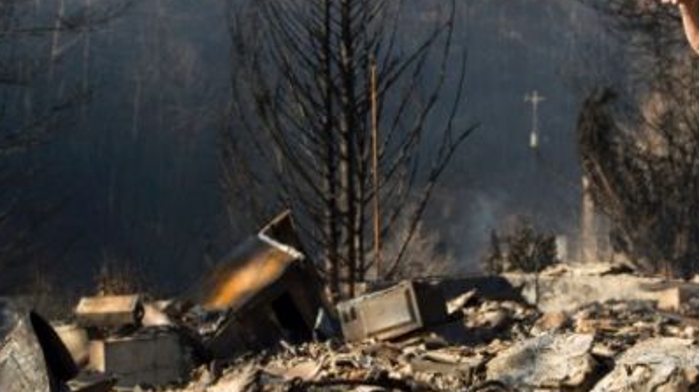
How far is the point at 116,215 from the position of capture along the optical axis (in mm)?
37655

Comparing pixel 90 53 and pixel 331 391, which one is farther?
pixel 90 53

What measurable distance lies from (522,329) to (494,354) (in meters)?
1.53

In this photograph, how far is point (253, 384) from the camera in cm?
626

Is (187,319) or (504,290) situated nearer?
(187,319)

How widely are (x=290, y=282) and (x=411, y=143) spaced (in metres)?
4.49

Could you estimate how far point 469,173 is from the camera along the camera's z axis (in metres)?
47.8

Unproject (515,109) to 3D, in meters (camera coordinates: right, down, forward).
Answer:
(7.72, -3.98, 53.01)

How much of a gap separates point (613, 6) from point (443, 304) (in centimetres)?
1605

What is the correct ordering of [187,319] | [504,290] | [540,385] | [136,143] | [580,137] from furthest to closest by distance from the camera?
[136,143], [580,137], [504,290], [187,319], [540,385]

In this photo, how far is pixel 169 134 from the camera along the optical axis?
4139cm

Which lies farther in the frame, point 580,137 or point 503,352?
point 580,137

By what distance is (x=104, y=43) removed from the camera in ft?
143

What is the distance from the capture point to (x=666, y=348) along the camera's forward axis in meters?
5.41

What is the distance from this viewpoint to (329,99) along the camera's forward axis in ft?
41.0

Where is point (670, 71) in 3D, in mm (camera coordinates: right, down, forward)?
(6273, -2428, 22376)

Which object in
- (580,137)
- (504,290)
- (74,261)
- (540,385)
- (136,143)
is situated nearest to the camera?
(540,385)

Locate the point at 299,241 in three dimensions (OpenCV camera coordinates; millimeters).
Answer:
(-424, 388, 9554)

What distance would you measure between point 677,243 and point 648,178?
57.7 inches

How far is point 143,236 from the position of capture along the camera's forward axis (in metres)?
37.4

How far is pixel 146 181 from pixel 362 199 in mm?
27797

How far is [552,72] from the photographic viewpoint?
54.6m

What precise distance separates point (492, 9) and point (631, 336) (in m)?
50.8
